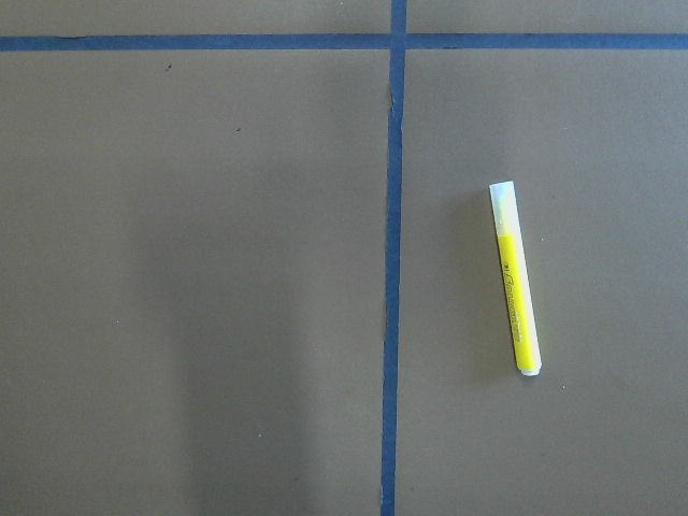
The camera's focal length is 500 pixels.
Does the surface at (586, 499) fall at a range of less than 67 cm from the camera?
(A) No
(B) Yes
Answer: (B)
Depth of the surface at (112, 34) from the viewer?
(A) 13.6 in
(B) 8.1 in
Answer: (A)
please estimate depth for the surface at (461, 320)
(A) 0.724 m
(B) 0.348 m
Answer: (B)
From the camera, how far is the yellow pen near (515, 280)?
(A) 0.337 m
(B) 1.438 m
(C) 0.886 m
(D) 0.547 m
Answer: (A)
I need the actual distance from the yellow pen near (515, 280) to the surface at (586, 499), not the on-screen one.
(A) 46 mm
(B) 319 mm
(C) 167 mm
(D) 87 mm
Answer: (C)
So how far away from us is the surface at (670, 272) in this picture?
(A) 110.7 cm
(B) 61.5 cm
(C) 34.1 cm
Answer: (C)
